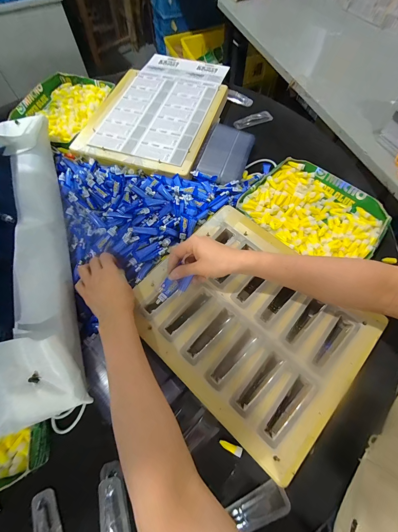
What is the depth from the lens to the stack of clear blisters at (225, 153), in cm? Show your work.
Opposite edges: (239, 130), (218, 183)
Real size across the view ≈ 13.2 cm
Apparent size = sqrt((239 - 218)^2 + (183 - 130)^2) = 57 px
Focal length ≈ 240 px
Depth = focal length * real size / apparent size = 240 * 13.2 / 57 = 55.6 cm
